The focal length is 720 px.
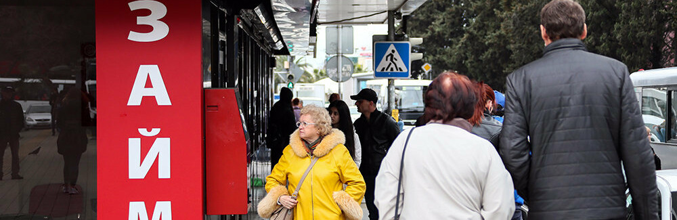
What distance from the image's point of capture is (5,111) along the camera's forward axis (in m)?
5.28

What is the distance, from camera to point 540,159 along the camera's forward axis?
137 inches

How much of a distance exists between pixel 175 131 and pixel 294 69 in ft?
84.6

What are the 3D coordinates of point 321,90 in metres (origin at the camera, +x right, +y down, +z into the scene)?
(-1.09, -1.29, 47.12)

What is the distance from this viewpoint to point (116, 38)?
4.73 meters

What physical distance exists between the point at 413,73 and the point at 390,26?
239 cm

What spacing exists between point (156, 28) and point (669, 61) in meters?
25.7

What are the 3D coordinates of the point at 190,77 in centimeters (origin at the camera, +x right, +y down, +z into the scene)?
(-98, -22, 477)

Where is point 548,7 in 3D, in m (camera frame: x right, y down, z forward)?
(1.07, -0.52, 3.65)

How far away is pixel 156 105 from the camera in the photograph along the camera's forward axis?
477 centimetres

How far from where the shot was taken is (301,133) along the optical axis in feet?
16.3

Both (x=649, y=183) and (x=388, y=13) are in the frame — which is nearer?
(x=649, y=183)

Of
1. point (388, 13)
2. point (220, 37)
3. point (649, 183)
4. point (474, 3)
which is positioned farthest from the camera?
point (474, 3)

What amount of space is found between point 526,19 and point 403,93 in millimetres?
8084

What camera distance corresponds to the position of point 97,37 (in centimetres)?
471

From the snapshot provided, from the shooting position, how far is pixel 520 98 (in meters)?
3.52

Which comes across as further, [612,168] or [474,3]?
[474,3]

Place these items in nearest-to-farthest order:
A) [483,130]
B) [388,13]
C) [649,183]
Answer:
1. [649,183]
2. [483,130]
3. [388,13]

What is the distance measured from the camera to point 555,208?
3.43m

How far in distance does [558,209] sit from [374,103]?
4.73 meters

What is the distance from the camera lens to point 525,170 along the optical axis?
138 inches

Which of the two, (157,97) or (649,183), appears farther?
(157,97)

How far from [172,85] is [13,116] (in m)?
1.41
